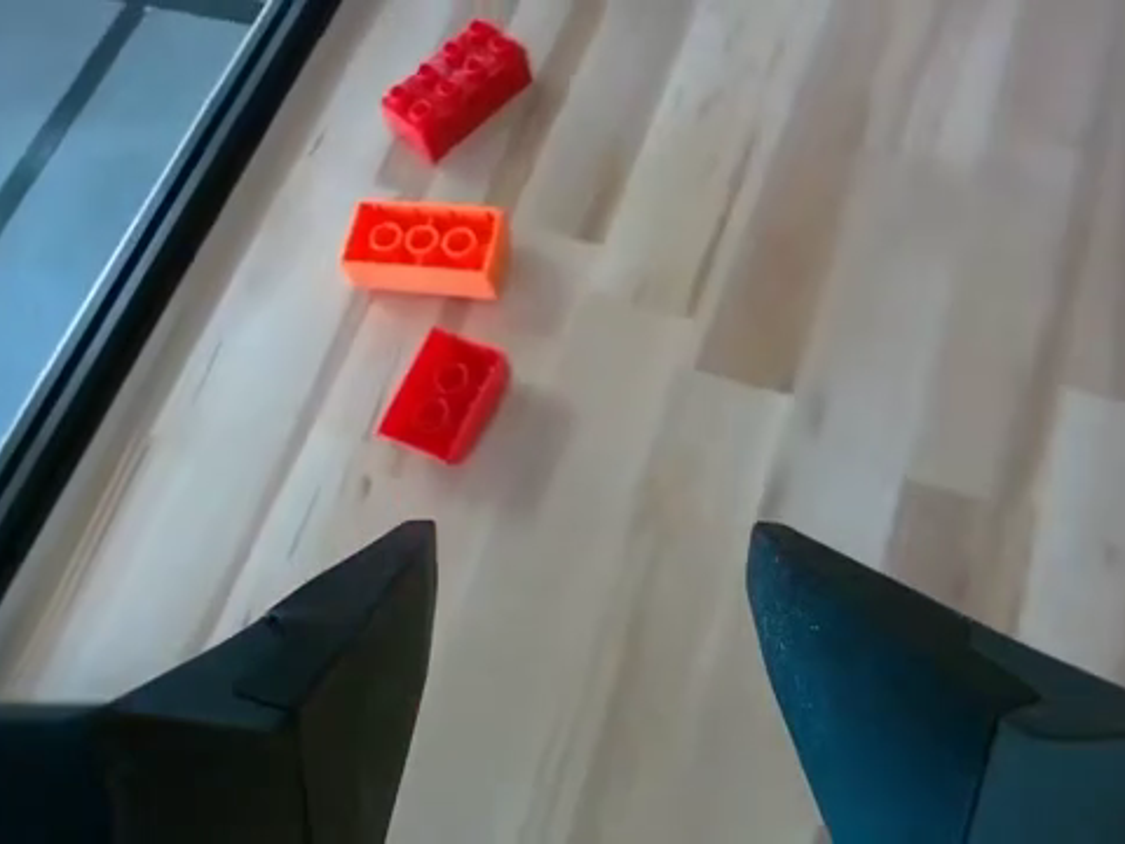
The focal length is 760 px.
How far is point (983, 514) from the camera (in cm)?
25.7
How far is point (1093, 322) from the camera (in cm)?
27.3
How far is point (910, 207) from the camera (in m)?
0.302
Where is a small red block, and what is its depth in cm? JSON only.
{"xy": [446, 399], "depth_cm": 28.6}
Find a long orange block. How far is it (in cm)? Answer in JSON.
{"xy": [425, 247], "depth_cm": 31.9}
